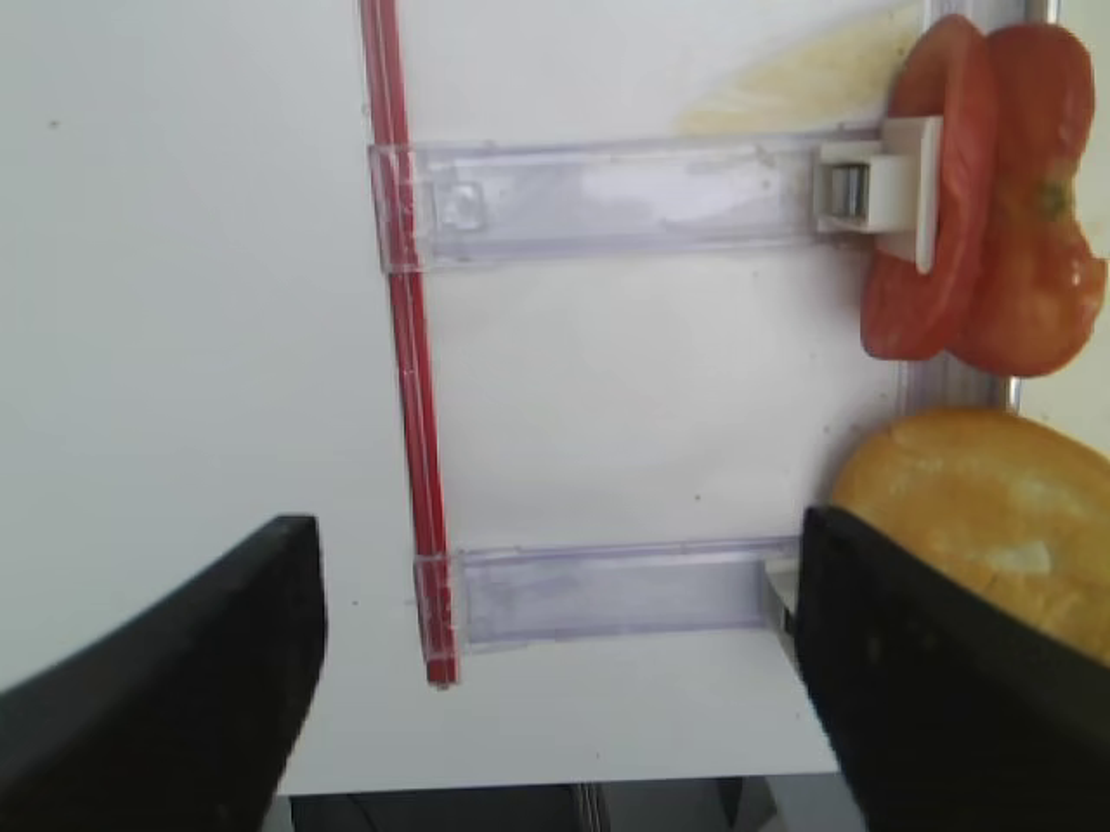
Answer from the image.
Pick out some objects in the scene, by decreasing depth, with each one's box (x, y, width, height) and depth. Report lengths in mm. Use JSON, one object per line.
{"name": "clear plastic strip", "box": [454, 539, 344, 109], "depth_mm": 302}
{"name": "clear plastic strip", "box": [371, 130, 507, 142], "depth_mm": 263}
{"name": "brown toy bread", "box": [831, 409, 279, 257], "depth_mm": 238}
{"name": "white plastic clip", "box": [813, 116, 129, 158], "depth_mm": 220}

